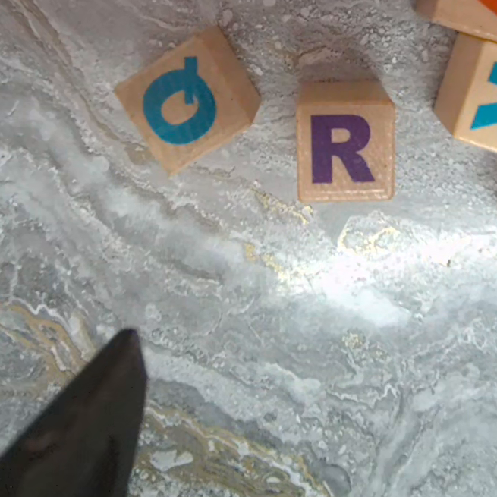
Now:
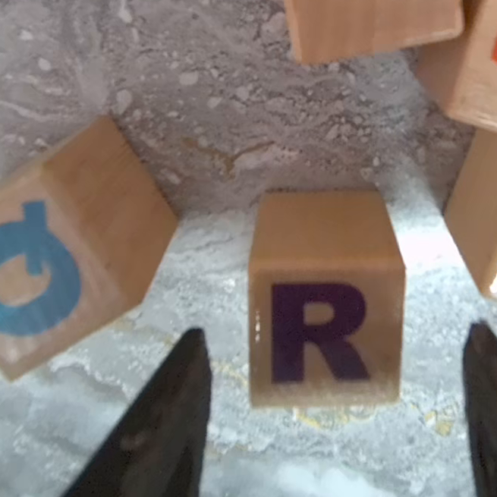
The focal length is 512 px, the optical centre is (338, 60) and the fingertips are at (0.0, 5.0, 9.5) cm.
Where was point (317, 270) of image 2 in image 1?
[339, 107]
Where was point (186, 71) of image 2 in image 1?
out of view
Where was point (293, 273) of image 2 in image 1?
[324, 109]
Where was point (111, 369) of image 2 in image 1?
[212, 209]
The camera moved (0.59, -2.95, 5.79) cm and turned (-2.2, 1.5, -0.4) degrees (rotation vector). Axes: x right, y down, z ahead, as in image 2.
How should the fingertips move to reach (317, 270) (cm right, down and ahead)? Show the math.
Same point in image 1: (339, 107)
Lens distortion: small
Without the rotation = (339, 107) rotated by (2.2, -1.5, 0.4) degrees = (325, 87)
Shift in y = 87 - 270 = -183 px
Pixels from centre = 87 - 60 = 27 px
Depth = (focal length * move down - pixels from centre * move ahead) / shift = (512 * (-2.95) - 27 * 5.79) / (-183) = (-1510.4 - 156.33) / (-183) = -1666.73 / (-183) = 9.1 cm
Right of the camera ~ -0.4 cm
Down from the camera ~ 3.5 cm
Offset = (right, down, depth) - fingertips = (-0.4, 3.5, 9.1) - (0.0, 5.0, 9.5) = (-0.4, -1.5, -0.4) cm
Between the fingers? maybe
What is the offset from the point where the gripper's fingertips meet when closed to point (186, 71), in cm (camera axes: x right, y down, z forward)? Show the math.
Same point in image 1: out of view, so can't triangulate
Depth ~ 11.5 cm
Right of the camera = (x - centre x) * depth / focal length = (186 - 338) * 11.5 / 512 = -3.4 cm
Down from the camera = (y - centre y) * depth / focal length = (71 - 60) * 11.5 / 512 = 0.2 cm
Offset = (right, down, depth) - fingertips = (-3.4, 0.2, 11.5) - (0.0, 5.0, 9.5) = (-3.4, -4.8, 2.0) cm
Between the fingers? no
